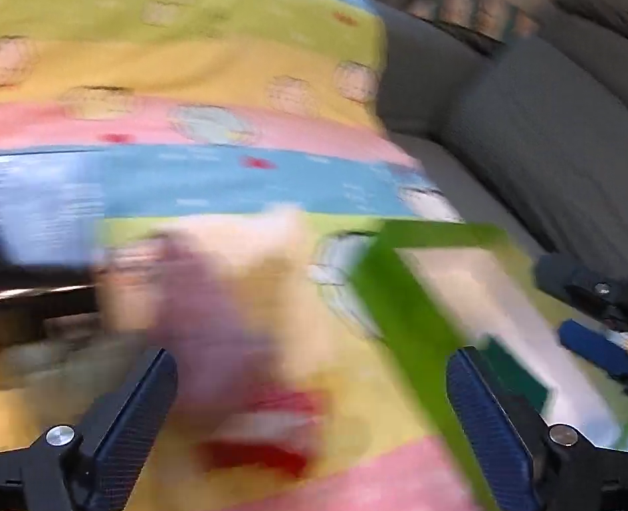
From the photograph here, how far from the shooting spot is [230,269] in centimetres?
22.7

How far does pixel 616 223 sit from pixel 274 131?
0.603m

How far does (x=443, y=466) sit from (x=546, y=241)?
55.9cm

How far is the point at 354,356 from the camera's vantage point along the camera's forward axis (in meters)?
0.313

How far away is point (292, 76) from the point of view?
0.602 metres

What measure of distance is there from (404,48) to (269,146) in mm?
421

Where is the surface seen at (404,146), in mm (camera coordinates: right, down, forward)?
(172, -205, 744)

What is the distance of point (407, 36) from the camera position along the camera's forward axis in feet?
2.365

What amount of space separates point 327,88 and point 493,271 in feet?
1.324

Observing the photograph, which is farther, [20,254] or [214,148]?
[214,148]

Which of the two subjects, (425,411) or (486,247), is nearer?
(425,411)

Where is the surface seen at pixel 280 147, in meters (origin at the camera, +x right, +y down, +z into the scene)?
(-0.042, -0.136, 0.505)

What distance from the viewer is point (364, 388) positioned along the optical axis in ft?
0.962

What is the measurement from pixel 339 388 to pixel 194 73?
0.460m

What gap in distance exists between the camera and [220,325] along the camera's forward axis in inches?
7.52

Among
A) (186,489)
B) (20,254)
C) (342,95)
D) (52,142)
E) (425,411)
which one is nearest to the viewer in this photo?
(20,254)

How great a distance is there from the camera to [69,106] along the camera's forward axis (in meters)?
0.404

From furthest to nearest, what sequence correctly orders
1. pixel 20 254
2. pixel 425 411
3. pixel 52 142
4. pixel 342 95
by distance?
pixel 342 95
pixel 52 142
pixel 425 411
pixel 20 254

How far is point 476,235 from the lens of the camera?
428mm

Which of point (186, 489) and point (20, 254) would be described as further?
point (186, 489)

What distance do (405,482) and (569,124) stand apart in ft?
2.403

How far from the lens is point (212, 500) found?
0.198 meters

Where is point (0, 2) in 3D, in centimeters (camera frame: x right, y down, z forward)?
(-40.0, -31.7, 33.0)
